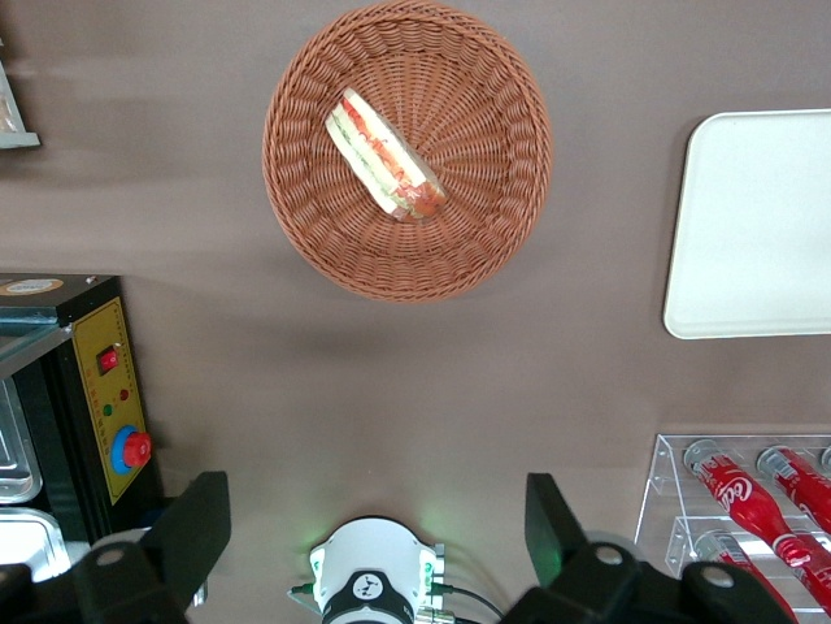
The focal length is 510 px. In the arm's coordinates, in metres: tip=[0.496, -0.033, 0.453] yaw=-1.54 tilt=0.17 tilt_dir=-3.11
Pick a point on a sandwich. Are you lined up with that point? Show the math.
Sandwich: at (383, 156)
Where the gripper would land: (405, 237)
Error right in the picture ≈ -0.017 m
Error up in the picture ≈ 0.092 m
Picture right, in the arm's axes = (cos(yaw), sin(yaw)) = (cos(-1.54), sin(-1.54)) = (0.031, -1.000)
Picture up, in the arm's axes = (-sin(yaw), cos(yaw)) = (1.000, 0.031)
Move = error right * picture right + error up * picture up = -0.017 * (0.031, -1.000) + 0.092 * (1.000, 0.031) = (0.091, 0.020) m
New position = tip + move = (0.496, -0.033) + (0.091, 0.020) = (0.587, -0.013) m
Length of the move = sqrt(0.091^2 + 0.020^2) = 0.093 m
Lined up (within 0.02 m)? 0.093 >= 0.02, so no
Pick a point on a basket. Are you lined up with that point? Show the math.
Basket: at (481, 221)
Where the gripper would land: (405, 237)
Error right in the picture ≈ 0.086 m
Error up in the picture ≈ 0.018 m
Picture right, in the arm's axes = (cos(yaw), sin(yaw)) = (cos(-1.54), sin(-1.54)) = (0.031, -1.000)
Picture up, in the arm's axes = (-sin(yaw), cos(yaw)) = (1.000, 0.031)
Move = error right * picture right + error up * picture up = 0.086 * (0.031, -1.000) + 0.018 * (1.000, 0.031) = (0.021, -0.085) m
New position = tip + move = (0.496, -0.033) + (0.021, -0.085) = (0.517, -0.118) m
Length of the move = sqrt(0.021^2 + (-0.085)^2) = 0.088 m
Lined up (within 0.02 m)? 0.088 >= 0.02, so no
